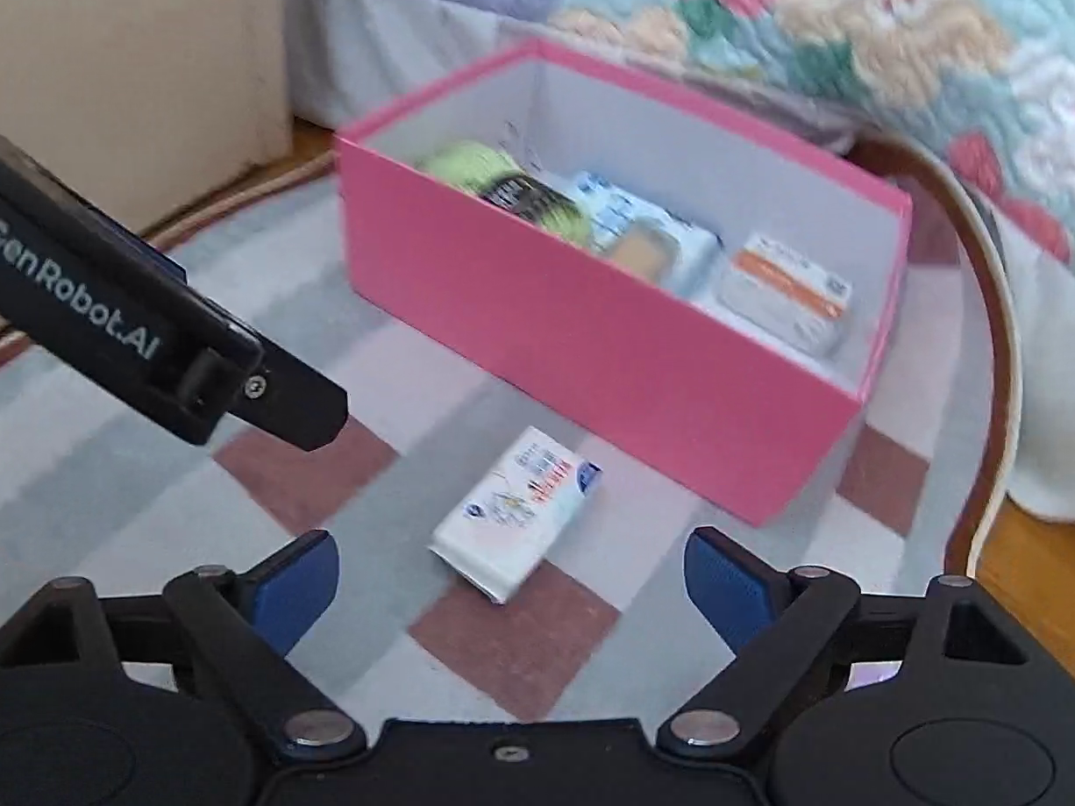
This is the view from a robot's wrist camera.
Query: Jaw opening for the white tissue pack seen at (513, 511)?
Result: 4.3 centimeters
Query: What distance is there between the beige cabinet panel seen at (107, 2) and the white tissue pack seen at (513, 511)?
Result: 37.7 centimeters
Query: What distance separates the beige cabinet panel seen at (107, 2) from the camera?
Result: 28.4 centimeters
